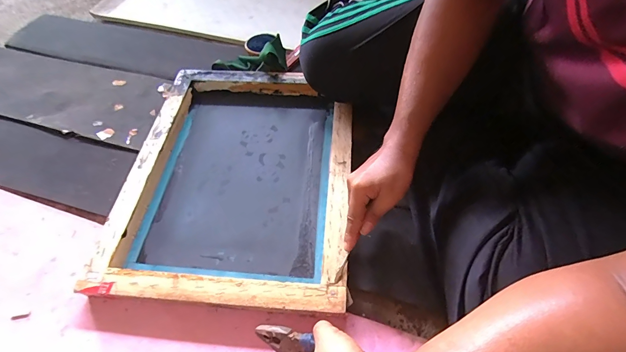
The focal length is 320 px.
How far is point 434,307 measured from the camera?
0.457 meters

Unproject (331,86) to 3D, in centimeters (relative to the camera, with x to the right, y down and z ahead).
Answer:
(3.7, -17.5, 63.3)

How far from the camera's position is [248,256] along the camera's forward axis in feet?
1.645

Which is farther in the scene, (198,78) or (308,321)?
(198,78)

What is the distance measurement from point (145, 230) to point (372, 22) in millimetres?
492

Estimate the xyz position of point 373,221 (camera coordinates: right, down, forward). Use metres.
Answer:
(0.084, 0.063, 0.447)

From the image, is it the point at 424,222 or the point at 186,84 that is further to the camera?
the point at 186,84

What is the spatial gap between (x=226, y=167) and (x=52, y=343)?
1.134 feet

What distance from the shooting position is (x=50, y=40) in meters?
0.815

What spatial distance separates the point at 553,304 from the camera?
268mm

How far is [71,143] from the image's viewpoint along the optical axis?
62.9 cm

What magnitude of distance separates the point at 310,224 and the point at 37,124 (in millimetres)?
615

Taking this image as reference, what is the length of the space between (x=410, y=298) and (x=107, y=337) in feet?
1.391

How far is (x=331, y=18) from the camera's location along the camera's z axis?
0.535m

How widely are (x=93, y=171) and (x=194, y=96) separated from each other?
239mm

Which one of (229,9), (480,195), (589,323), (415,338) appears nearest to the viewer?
(589,323)

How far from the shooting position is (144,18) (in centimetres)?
88.1

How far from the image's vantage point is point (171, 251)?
19.78 inches

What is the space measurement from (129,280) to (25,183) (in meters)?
0.318

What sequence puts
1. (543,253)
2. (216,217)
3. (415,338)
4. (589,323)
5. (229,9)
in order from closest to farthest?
(589,323) < (543,253) < (415,338) < (216,217) < (229,9)

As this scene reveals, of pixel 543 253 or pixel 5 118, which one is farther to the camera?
pixel 5 118

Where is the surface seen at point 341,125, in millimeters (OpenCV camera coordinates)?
(53, -93, 598)

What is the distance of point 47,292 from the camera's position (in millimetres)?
471
